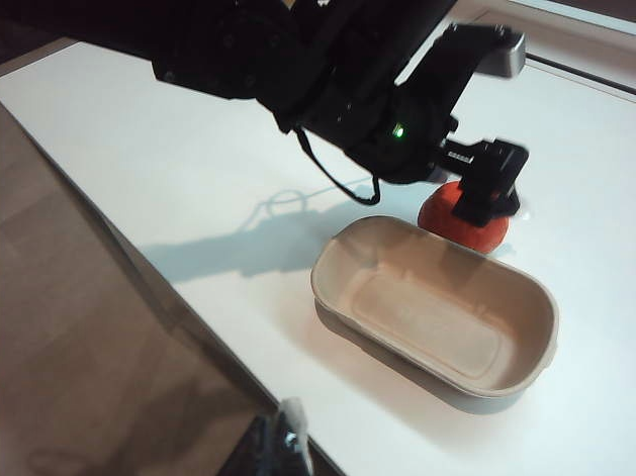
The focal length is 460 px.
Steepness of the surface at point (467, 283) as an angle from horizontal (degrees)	73°
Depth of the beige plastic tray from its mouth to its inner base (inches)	2 inches
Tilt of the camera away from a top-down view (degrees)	41°
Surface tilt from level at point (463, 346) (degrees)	1°
